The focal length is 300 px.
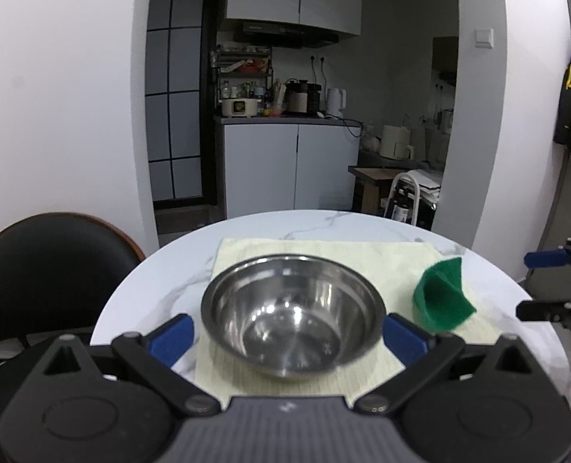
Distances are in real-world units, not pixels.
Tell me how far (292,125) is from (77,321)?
162.1 centimetres

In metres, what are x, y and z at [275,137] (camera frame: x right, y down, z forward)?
(-0.065, -0.594, 1.787)

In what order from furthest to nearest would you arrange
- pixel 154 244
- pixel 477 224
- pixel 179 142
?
1. pixel 179 142
2. pixel 477 224
3. pixel 154 244

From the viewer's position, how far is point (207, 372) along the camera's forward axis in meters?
0.215

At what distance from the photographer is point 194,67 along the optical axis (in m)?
1.849

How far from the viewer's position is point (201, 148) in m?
2.125

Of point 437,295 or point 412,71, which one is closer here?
point 437,295

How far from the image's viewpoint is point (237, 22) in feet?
5.075

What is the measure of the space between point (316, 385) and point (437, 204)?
47.43 inches

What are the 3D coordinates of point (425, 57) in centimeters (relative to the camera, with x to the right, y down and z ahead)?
(109.9, -140.4, 185.7)

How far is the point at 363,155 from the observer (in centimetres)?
211.8

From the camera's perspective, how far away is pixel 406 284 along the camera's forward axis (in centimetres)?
34.4

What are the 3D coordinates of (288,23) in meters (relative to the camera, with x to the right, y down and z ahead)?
(0.015, -1.363, 1.574)

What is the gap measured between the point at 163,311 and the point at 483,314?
1.217 ft

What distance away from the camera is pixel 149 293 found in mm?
308

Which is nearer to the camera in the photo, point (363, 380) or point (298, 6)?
point (363, 380)

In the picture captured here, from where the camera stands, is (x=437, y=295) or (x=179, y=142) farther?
(x=179, y=142)

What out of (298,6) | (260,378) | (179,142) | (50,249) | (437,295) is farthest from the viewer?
(179,142)

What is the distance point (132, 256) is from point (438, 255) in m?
0.515

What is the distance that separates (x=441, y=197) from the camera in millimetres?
1167

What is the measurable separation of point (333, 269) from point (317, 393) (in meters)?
0.120

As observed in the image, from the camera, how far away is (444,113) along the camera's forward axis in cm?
235.2

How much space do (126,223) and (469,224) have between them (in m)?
1.190
